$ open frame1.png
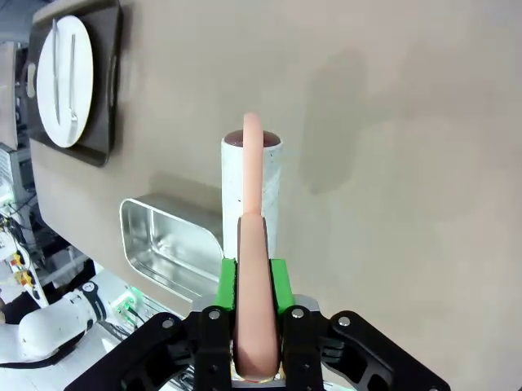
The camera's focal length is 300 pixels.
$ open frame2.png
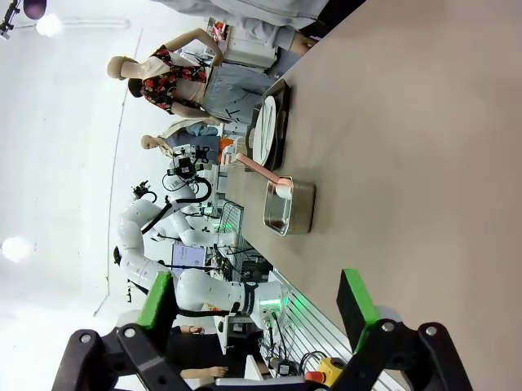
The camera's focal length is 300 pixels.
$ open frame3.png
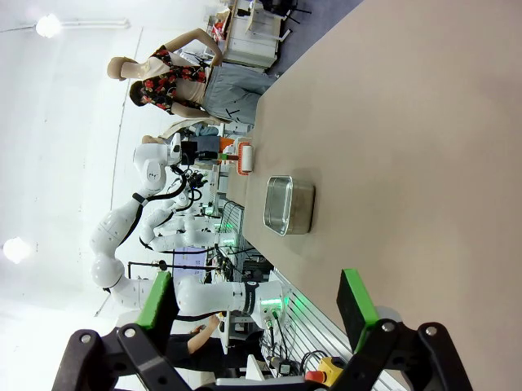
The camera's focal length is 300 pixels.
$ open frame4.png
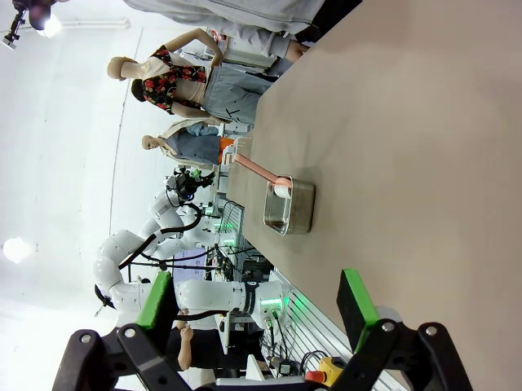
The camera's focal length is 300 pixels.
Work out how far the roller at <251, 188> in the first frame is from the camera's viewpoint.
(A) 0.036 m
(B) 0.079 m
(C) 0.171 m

(C) 0.171 m

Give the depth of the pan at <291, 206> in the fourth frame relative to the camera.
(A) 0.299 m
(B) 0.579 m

(B) 0.579 m

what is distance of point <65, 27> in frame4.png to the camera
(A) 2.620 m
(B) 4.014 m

(B) 4.014 m

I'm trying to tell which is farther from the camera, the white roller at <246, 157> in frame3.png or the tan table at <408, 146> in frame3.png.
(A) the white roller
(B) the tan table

(A) the white roller

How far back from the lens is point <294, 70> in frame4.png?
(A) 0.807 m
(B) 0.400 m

(A) 0.807 m

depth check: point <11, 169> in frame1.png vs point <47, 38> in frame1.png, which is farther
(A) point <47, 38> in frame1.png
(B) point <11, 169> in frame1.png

(B) point <11, 169> in frame1.png

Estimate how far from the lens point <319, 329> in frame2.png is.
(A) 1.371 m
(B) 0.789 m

(B) 0.789 m

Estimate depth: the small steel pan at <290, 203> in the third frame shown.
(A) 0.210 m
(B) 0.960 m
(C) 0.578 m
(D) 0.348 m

(C) 0.578 m

